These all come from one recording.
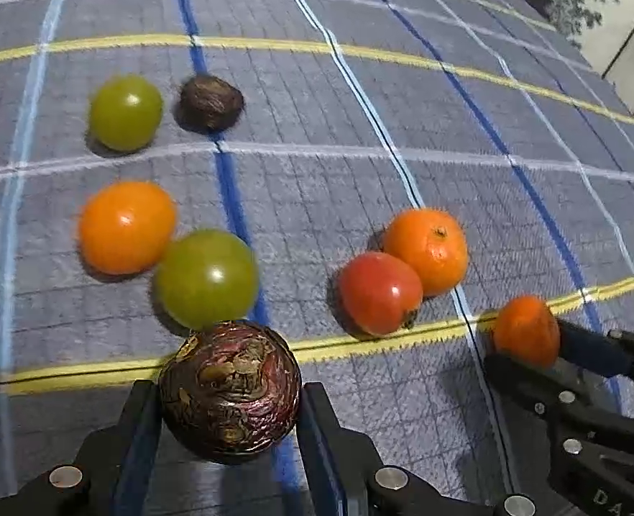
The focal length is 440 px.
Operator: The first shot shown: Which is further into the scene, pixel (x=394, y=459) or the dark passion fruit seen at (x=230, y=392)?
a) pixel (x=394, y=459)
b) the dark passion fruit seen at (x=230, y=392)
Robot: a)
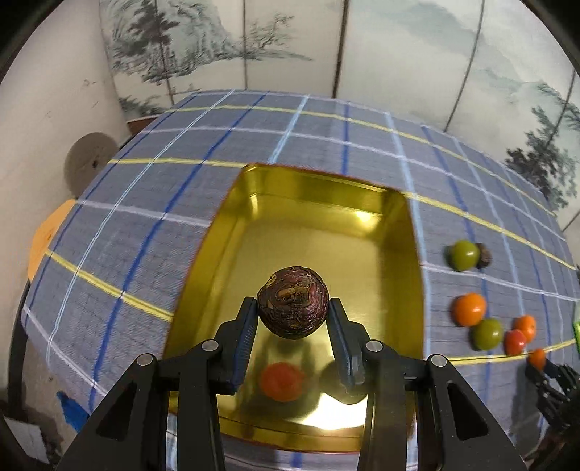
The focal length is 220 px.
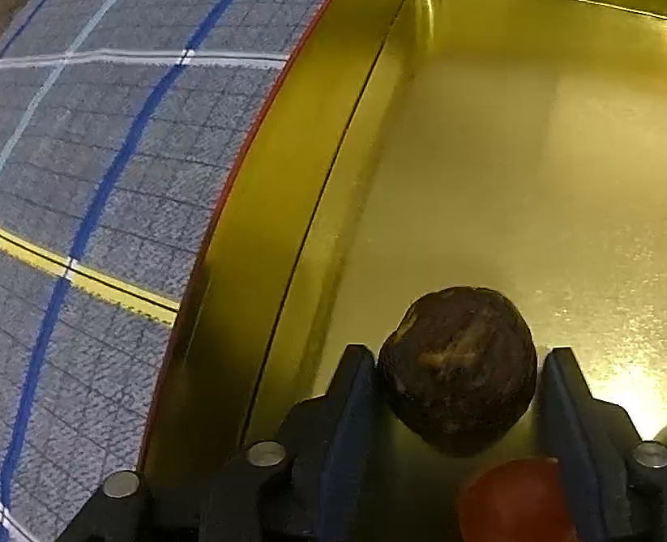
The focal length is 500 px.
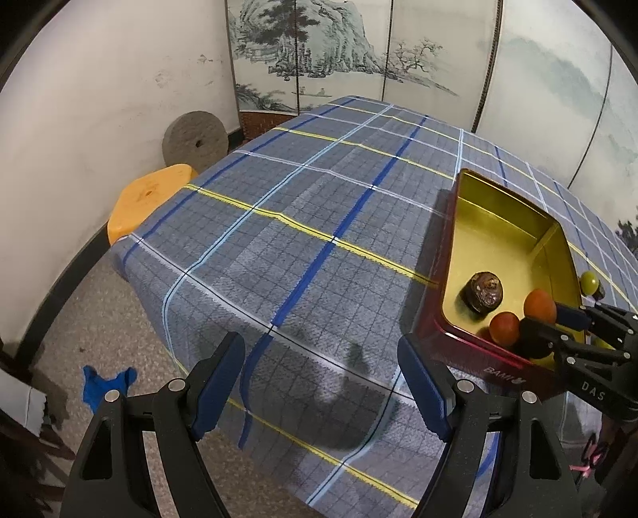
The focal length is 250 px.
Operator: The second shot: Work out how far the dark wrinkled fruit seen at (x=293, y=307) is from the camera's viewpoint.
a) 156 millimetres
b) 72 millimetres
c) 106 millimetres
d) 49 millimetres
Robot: c)
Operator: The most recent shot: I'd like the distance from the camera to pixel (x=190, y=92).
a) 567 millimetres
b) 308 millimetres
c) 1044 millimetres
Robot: c)
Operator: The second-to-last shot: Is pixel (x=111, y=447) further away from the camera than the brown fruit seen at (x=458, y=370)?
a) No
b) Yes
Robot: b)
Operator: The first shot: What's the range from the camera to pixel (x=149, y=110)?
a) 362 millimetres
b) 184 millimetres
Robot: b)
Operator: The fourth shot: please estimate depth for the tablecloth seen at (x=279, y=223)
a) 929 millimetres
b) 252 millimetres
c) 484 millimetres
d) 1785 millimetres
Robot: b)
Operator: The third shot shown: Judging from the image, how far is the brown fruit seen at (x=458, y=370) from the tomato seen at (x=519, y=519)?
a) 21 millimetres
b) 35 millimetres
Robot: b)
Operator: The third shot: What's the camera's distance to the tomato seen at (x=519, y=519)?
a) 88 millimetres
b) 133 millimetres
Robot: a)
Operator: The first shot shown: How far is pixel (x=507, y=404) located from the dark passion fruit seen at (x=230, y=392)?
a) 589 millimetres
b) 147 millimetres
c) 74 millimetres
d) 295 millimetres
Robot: b)
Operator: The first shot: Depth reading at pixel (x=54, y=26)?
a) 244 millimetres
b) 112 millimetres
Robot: a)
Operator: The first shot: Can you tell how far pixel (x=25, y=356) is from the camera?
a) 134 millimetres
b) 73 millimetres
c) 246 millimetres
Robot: a)
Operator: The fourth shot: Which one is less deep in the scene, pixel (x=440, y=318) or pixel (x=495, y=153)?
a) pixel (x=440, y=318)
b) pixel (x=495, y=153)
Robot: a)
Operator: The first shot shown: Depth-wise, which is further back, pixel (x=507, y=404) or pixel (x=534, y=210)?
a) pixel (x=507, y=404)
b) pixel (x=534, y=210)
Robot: b)
